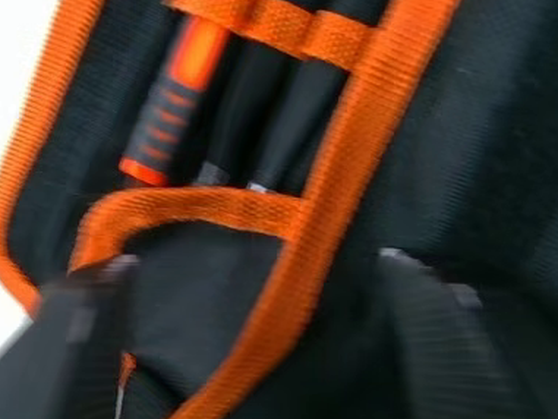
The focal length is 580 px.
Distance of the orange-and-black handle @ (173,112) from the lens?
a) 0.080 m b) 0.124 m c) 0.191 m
b
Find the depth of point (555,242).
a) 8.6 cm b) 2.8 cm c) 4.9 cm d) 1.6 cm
a
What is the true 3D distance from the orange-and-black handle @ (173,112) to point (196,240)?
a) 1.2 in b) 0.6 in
a
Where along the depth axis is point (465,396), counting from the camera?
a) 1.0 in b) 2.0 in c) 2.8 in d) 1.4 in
c
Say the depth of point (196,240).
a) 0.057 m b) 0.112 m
b
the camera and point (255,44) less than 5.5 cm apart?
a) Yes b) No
b
